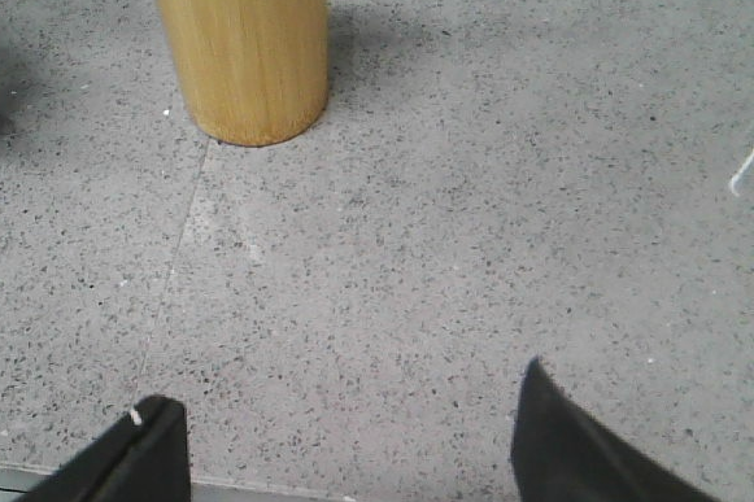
TCP line-up move for the bamboo cylinder (centimeters; positive means left and down) = [4.3, -7.0]
gripper approach distance the bamboo cylinder (centimeters) = 19.6
